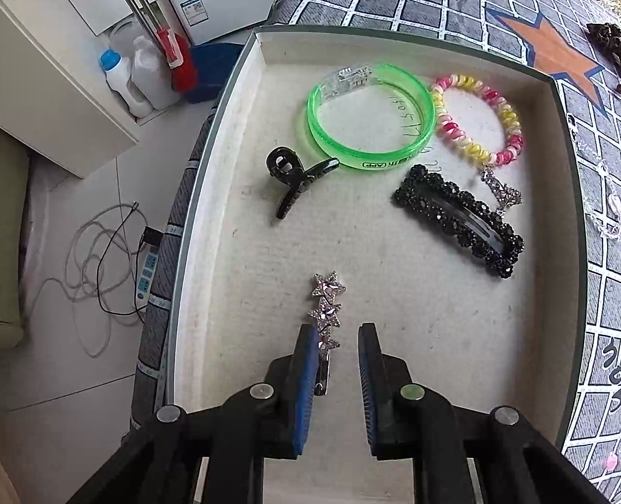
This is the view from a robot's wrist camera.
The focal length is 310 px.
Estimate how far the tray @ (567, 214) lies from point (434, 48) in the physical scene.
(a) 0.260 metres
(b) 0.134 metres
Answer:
b
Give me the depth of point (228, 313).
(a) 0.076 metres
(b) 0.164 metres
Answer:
b
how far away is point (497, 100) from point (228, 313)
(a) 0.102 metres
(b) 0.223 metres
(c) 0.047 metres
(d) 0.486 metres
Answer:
b
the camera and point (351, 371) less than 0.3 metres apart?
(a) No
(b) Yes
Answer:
b
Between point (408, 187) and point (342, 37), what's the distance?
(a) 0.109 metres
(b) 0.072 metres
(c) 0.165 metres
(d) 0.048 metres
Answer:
a
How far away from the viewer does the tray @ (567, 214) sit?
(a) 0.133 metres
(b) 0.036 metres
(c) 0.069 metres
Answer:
a
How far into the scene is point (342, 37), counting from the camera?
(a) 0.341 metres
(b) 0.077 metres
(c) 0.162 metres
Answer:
c
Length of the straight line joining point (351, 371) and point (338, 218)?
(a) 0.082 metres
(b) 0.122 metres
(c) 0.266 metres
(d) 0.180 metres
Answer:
a
